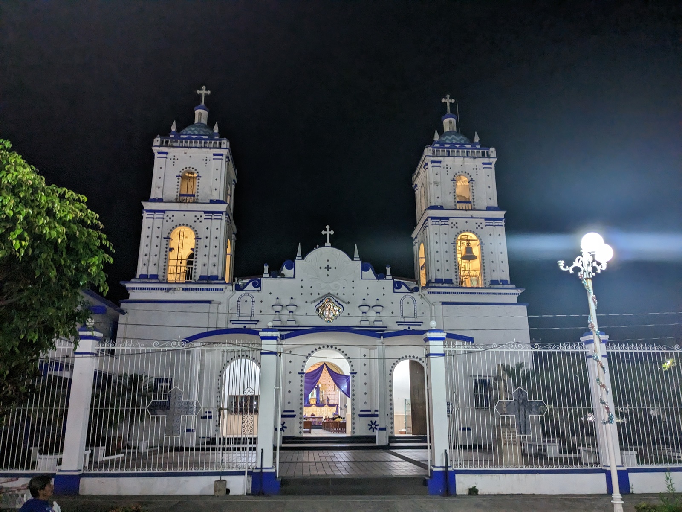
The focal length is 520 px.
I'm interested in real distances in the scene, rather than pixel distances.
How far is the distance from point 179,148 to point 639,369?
18113mm

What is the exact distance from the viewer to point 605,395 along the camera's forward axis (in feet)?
28.3

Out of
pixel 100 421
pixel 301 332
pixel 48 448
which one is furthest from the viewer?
pixel 301 332

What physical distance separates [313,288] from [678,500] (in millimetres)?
13888

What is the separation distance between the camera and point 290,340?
57.8 ft

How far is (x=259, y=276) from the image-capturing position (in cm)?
2064

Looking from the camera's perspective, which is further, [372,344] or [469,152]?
[469,152]

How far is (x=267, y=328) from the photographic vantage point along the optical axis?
10.9 meters

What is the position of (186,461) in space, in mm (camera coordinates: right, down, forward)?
(-3542, 4702, 11984)

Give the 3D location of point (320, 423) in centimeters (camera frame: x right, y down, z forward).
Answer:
(-94, 760, 2388)

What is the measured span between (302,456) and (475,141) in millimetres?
15194

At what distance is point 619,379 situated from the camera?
33.0ft

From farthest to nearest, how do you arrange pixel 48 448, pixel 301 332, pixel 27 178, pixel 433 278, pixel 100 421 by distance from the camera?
1. pixel 433 278
2. pixel 301 332
3. pixel 100 421
4. pixel 48 448
5. pixel 27 178

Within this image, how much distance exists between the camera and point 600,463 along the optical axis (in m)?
10.1

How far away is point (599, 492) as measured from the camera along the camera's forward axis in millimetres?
9789

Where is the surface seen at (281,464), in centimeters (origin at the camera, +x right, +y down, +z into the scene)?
(-145, 506, 1277)

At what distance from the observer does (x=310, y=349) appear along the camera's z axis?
1914 centimetres

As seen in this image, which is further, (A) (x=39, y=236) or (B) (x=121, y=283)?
(B) (x=121, y=283)

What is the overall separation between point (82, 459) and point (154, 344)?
7.90 ft

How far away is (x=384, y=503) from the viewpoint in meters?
9.16

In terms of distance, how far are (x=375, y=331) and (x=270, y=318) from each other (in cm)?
400

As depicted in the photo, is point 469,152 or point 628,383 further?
point 469,152

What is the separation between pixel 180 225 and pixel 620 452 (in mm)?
16681
